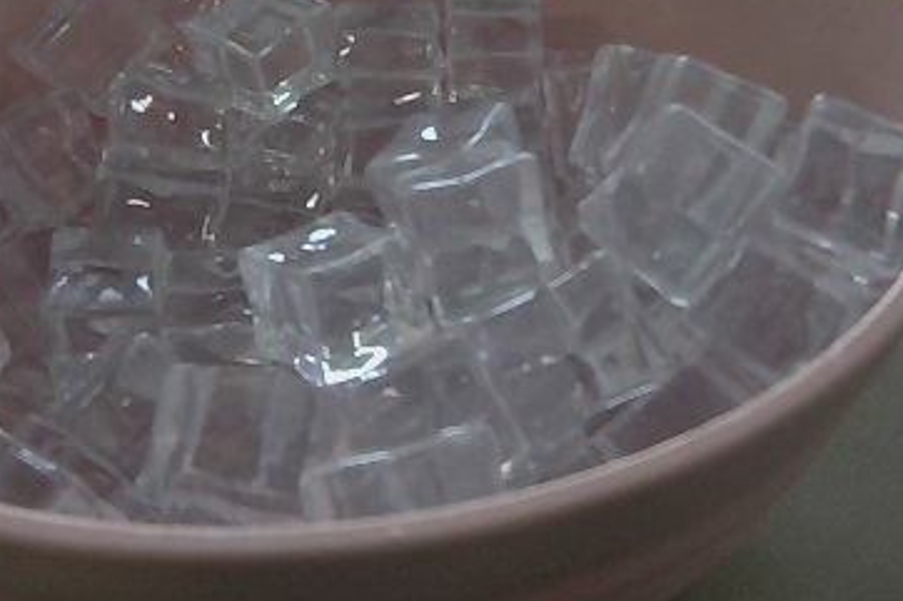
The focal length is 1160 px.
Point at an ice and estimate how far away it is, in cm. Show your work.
Pixel: (305, 302)
Endpoints: (256, 323), (406, 277)
Span in pixels = sqrt((406 - 256)^2 + (323 - 277)^2) = 157 px
Physical span: about 2.7 cm
Depth = focal length * physical span / span in pixels = 1160 * 2.7 / 157 = 19.9 cm
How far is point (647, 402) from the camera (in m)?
0.17
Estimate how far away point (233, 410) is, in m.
0.18
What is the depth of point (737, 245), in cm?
17.9
